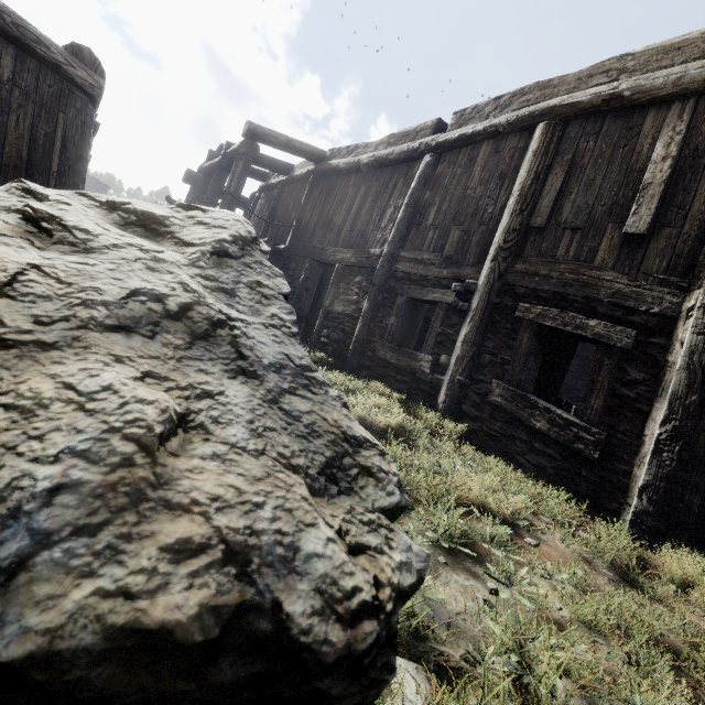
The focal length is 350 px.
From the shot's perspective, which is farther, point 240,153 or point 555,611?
point 240,153

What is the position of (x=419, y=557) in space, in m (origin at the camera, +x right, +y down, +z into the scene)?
(0.17, 0.51, 0.88)

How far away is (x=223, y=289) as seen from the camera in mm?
1405

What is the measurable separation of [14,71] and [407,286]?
6183 mm

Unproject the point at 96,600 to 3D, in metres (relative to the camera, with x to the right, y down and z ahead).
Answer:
(-0.36, 0.35, 0.49)

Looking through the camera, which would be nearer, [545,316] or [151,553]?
[151,553]

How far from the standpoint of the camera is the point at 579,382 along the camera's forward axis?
1247 cm

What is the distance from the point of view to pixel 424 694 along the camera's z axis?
47.1 inches

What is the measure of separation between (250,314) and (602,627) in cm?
242

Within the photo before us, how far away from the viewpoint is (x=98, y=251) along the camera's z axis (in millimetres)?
1293

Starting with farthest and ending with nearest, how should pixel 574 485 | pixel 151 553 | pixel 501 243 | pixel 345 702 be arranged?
pixel 501 243
pixel 574 485
pixel 345 702
pixel 151 553

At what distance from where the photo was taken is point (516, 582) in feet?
6.22

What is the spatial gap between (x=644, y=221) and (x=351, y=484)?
4.73 metres

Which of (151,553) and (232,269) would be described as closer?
(151,553)

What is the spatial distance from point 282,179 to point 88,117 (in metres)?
8.17

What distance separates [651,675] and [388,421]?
2.80 metres

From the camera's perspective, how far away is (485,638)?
145 centimetres

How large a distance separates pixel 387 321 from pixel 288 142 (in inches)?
259

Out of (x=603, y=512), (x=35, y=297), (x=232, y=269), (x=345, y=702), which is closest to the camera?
(x=345, y=702)

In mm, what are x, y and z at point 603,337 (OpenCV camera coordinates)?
(2822, -167, 3969)

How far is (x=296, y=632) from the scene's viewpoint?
608 mm

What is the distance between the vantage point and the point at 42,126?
4770mm

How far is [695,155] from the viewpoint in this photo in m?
3.81
